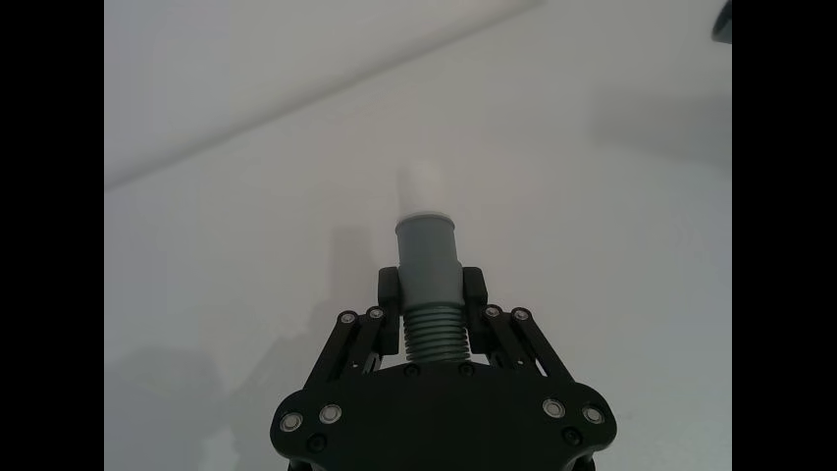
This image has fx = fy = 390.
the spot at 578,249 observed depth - 25 cm
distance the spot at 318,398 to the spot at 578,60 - 38 cm
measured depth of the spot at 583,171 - 29 cm
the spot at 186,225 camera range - 29 cm
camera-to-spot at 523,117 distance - 32 cm
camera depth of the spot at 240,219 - 29 cm
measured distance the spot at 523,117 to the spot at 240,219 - 24 cm
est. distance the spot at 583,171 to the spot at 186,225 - 30 cm
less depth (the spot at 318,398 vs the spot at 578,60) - the spot at 318,398
